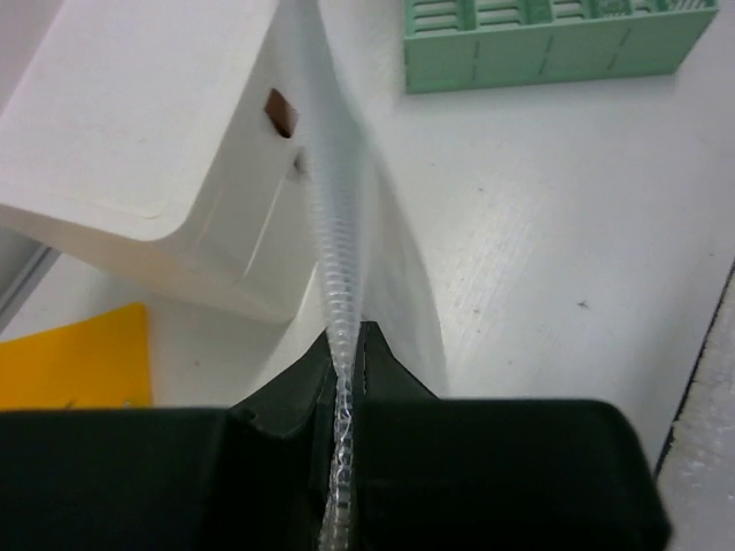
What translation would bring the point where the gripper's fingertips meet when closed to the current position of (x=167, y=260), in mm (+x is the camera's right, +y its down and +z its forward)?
(-129, -31, 146)

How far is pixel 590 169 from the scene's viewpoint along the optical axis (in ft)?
1.662

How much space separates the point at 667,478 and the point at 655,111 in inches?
15.72

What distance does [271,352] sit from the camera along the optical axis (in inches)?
19.18

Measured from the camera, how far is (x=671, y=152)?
1.644ft

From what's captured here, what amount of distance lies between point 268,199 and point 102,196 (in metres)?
0.118

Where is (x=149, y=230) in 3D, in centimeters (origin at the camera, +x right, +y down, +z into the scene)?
(-13.0, -3.0, 26.3)

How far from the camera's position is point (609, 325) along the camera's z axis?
45.4 centimetres

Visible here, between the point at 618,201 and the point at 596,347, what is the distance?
0.167 m

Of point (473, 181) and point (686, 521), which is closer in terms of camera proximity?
point (686, 521)

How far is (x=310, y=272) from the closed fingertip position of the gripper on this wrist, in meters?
0.364

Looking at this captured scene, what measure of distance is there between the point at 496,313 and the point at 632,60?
0.338m

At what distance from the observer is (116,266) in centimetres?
39.2

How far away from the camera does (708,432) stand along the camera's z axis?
0.409 meters

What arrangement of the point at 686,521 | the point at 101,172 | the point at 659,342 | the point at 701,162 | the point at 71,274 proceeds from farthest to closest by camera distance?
1. the point at 71,274
2. the point at 701,162
3. the point at 659,342
4. the point at 686,521
5. the point at 101,172

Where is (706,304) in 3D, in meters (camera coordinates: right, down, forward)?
(0.339, 0.023, 0.447)

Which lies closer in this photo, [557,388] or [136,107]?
[136,107]

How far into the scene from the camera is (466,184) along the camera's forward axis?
20.45 inches

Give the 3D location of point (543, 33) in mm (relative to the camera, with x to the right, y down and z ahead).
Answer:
(186, -266, 477)

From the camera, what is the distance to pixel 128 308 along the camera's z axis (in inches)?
20.36

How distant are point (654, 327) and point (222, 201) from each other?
0.424 m

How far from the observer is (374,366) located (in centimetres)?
10.2

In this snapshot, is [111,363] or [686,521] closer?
[686,521]

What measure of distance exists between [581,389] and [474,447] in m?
0.463

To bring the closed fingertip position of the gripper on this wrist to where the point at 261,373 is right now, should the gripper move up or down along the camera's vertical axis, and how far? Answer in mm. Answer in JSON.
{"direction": "down", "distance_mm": 83}

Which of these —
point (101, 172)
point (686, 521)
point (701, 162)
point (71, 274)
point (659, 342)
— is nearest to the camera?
point (101, 172)

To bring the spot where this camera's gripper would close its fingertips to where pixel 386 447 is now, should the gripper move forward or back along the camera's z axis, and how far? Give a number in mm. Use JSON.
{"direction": "back", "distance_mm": 114}
